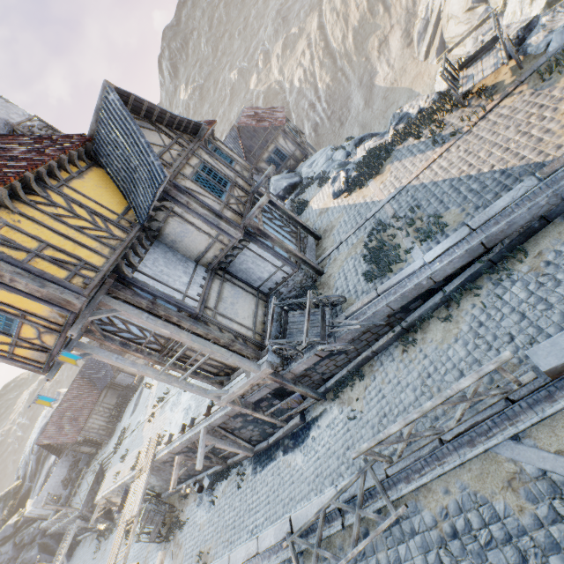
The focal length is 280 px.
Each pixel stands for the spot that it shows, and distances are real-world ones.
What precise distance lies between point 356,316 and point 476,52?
9.96 metres

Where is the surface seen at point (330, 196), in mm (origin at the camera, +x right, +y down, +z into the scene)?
(2677, -4655, 15438)

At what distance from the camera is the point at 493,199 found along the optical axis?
24.2 feet

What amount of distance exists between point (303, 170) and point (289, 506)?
19727mm

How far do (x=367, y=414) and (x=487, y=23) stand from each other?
113 feet

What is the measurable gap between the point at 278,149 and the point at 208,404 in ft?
65.6

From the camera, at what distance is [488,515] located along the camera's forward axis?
179 inches

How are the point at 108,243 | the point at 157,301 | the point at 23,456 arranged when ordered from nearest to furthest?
1. the point at 108,243
2. the point at 157,301
3. the point at 23,456

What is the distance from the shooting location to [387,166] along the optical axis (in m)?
12.6

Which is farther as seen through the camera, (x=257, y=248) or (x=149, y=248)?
(x=257, y=248)

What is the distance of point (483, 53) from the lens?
9.63 m

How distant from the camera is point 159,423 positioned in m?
19.7

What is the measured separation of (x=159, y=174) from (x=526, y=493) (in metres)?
10.9

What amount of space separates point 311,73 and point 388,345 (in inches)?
2146

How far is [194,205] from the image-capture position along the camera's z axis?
966 cm

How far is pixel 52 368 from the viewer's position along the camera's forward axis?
8.63 metres

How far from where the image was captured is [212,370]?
12070 mm

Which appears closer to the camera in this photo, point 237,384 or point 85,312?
point 85,312

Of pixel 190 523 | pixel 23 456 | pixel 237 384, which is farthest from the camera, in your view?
pixel 23 456

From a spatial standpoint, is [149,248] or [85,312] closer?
[85,312]

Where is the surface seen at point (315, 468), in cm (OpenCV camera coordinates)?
(128, 721, 1091)

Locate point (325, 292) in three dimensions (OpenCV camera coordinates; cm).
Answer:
(177, 41, 1147)

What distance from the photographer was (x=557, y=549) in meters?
3.86
